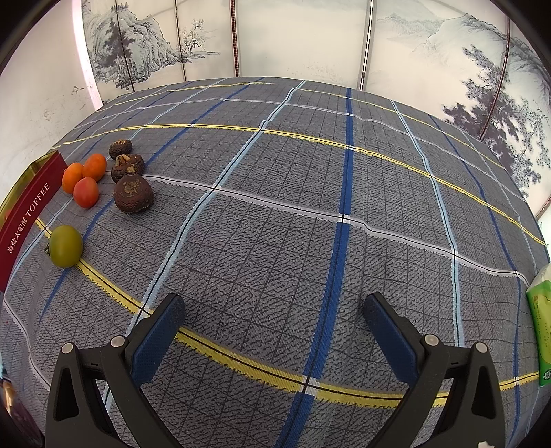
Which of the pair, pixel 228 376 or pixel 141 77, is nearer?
pixel 228 376

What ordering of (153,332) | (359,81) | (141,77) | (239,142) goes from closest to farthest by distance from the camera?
(153,332)
(239,142)
(359,81)
(141,77)

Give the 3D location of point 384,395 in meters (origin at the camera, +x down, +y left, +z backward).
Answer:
(0.085, -0.058, -0.077)

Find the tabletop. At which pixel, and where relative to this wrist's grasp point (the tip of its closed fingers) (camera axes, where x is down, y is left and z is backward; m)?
[310,207], offset (-0.057, -0.026, -0.026)

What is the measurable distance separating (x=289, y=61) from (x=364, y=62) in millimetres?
277

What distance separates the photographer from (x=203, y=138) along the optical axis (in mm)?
224

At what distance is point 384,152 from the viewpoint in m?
0.209

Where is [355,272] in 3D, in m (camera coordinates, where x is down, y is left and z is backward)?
(0.023, -0.050, -0.123)

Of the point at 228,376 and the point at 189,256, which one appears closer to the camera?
the point at 228,376

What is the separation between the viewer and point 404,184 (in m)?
0.176

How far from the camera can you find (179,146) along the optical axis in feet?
0.704

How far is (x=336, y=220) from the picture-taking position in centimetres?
14.7

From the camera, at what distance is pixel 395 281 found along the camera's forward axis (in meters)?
0.117

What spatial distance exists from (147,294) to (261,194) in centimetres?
11.1

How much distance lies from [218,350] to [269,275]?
0.052 meters

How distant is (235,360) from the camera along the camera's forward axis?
0.305ft

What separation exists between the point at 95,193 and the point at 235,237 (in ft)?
0.546

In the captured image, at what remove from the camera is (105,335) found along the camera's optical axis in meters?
0.093
